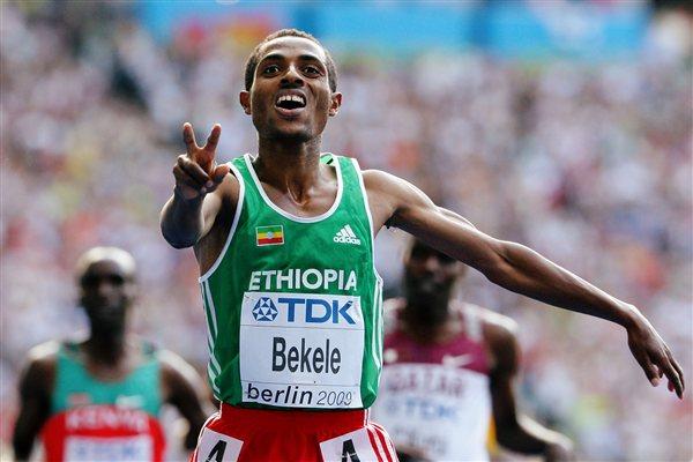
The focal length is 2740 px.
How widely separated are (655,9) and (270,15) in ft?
40.3

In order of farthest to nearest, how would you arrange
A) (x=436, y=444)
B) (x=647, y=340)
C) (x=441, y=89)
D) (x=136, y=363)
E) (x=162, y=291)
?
(x=441, y=89) → (x=162, y=291) → (x=136, y=363) → (x=436, y=444) → (x=647, y=340)

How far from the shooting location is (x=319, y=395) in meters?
9.00

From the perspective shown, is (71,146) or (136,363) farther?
(71,146)

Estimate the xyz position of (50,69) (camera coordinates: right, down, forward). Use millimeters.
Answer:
(-4083, -2221, 37719)

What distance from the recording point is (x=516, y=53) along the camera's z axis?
1812 inches

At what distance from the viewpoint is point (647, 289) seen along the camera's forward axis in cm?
3753

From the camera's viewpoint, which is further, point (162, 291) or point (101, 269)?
point (162, 291)

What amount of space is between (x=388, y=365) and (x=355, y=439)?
5.51 metres

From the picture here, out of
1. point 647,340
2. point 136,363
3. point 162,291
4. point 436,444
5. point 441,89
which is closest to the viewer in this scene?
point 647,340

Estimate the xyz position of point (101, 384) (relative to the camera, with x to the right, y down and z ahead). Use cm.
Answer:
(-147, 92, 1641)

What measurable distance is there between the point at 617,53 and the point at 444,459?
33.8 meters

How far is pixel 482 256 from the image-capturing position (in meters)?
9.34

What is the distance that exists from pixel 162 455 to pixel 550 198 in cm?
2406

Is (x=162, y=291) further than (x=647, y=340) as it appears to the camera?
Yes

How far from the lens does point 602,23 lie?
48.2 metres

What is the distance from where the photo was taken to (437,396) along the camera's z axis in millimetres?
14437

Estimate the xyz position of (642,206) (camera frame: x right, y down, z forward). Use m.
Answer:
(4.37, -0.37, 40.34)

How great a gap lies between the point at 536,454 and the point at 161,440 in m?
2.45

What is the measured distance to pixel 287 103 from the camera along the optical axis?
9156 mm

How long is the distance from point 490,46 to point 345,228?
1441 inches

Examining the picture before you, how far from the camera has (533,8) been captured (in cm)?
4712

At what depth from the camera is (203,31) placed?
135ft
